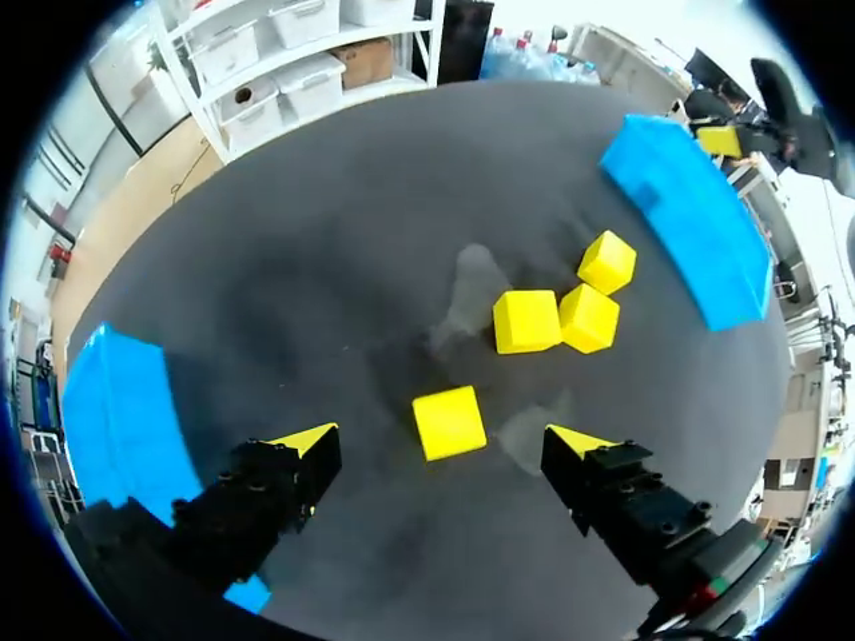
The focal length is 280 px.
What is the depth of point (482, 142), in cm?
22.0
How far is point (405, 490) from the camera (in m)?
0.145
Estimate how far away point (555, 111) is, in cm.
25.6
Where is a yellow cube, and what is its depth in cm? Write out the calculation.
Pixel: (449, 423)
Opposite edges: (418, 431), (479, 415)
Size in pixels = sqrt((479 - 418)^2 + (431 - 415)^2) = 63 px
Actual size: about 3.0 cm
Distance = focal length * actual size / size in pixels = 280 * 3.0 / 63 = 13.3 cm
